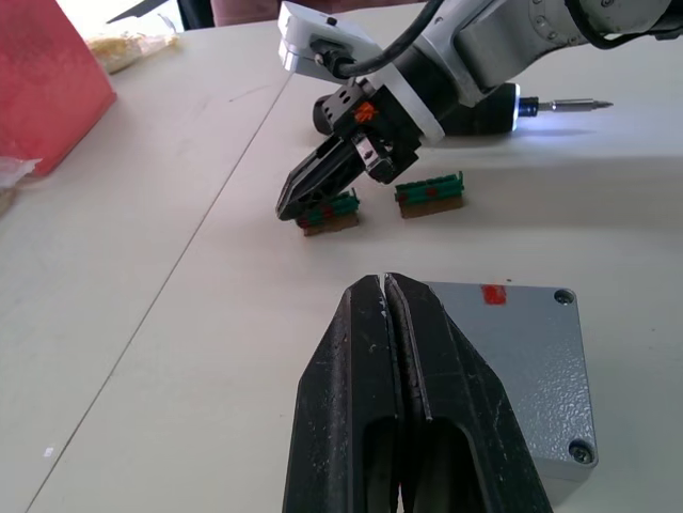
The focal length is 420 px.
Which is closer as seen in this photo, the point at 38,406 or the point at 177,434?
the point at 177,434

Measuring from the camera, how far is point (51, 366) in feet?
0.931

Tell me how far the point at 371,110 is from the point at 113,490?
0.248 metres

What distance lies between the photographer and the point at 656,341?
20.2 cm

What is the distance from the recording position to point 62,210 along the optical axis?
1.344ft

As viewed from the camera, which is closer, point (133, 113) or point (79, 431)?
point (79, 431)

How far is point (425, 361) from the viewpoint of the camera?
6.4cm

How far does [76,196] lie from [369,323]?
448 mm

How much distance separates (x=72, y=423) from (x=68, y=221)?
21.8 cm

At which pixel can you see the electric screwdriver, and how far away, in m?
(502, 110), 0.316 m

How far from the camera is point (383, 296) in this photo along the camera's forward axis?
80mm

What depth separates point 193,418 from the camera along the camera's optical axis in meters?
0.233

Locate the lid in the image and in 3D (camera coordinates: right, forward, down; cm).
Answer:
(511,357), at (6.2, 15.2, 3.8)

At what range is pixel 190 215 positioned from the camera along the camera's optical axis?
1.169ft

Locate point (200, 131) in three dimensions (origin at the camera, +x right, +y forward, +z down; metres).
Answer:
(-0.149, 0.447, -0.130)

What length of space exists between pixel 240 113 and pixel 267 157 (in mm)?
102

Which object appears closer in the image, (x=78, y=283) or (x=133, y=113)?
(x=78, y=283)

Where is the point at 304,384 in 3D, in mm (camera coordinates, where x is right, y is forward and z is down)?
(-6, 65, 20)

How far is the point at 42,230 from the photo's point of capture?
39.6cm
